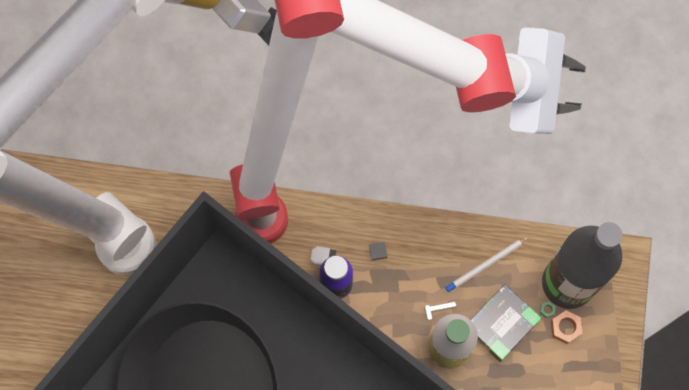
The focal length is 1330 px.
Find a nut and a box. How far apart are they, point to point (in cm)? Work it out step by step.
Nut: pixel (573, 320), depth ≈ 182.9 cm
Box: pixel (504, 322), depth ≈ 181.6 cm
Offset across the image ≈ 9.7 cm
Depth offset = 182.9 − 181.6 = 1.3 cm
Distance = √(offset across the image² + depth offset²) = √(9.7² + 1.3²) = 9.8 cm
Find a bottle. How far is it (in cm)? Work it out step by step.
Position in the image: (583, 265)
Edges: (564, 243), (605, 284)
Size in pixels = √((605 − 564)² + (284 − 243)²) = 58 px
True size ≈ 7.2 cm
Distance from the camera = focal length × true size ÷ size in pixels = 1330 × 7.2 ÷ 58 = 165.1 cm
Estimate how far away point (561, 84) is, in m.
2.87
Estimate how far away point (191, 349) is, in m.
1.79
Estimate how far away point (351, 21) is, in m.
1.16
